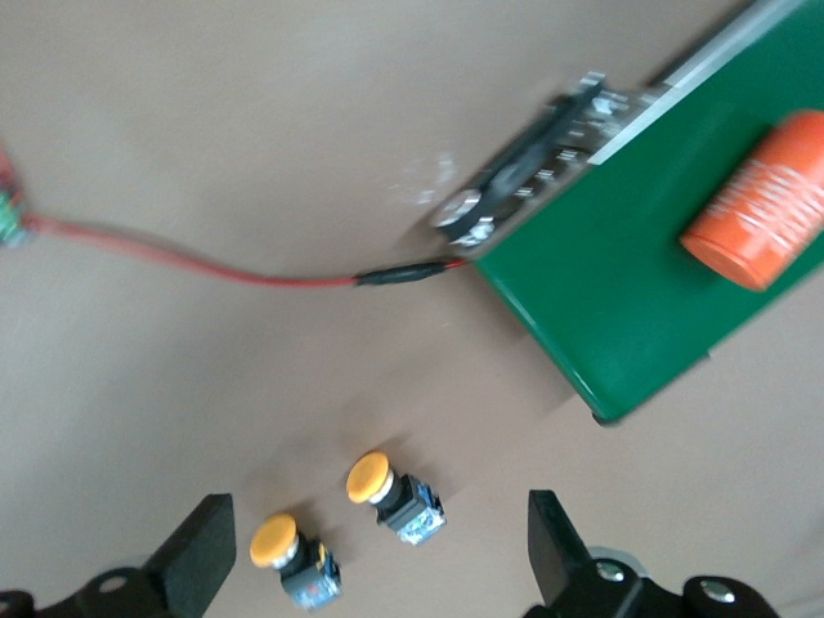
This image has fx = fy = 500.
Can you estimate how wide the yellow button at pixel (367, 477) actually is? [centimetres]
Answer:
3.8
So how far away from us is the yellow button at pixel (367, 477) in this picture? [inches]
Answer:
14.3
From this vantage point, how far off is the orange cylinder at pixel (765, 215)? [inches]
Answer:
9.9
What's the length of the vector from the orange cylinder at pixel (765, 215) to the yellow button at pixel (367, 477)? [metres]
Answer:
0.294
